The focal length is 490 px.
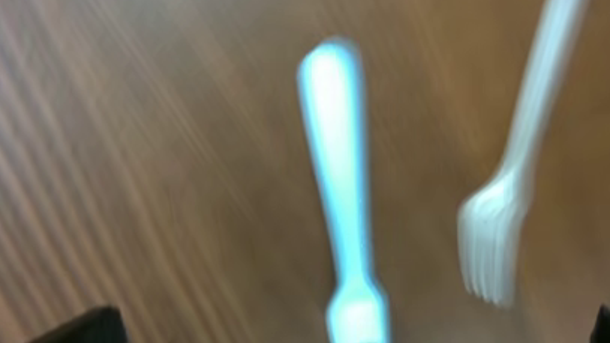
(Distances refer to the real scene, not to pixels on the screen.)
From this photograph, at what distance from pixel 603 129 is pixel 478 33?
88mm

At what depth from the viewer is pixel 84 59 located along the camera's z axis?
192mm

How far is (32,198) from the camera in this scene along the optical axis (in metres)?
0.196

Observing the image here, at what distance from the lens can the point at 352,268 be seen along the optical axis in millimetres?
223

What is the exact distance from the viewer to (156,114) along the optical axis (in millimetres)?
199

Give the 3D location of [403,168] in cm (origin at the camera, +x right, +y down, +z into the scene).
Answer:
(4.6, -0.1, 22.0)

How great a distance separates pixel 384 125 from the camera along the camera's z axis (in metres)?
0.215

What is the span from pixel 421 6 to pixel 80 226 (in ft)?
0.553

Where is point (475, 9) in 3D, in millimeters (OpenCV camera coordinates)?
(79, -75, 215)

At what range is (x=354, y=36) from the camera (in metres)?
0.207

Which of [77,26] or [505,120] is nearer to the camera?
[77,26]

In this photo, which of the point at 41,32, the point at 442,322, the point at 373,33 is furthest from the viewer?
the point at 442,322

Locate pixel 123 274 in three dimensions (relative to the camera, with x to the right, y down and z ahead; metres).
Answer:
(-0.072, 0.042, 0.206)

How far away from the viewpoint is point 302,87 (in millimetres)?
207

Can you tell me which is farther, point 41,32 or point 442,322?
point 442,322

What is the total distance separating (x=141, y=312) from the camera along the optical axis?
21.0 cm

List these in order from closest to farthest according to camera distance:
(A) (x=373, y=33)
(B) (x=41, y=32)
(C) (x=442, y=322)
(B) (x=41, y=32), (A) (x=373, y=33), (C) (x=442, y=322)

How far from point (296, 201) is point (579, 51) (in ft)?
0.520

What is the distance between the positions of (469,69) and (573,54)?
5.8 cm

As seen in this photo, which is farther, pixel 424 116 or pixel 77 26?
pixel 424 116

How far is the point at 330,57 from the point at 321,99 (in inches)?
0.72

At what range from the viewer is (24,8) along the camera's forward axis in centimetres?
18.6

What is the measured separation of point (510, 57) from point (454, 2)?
38mm
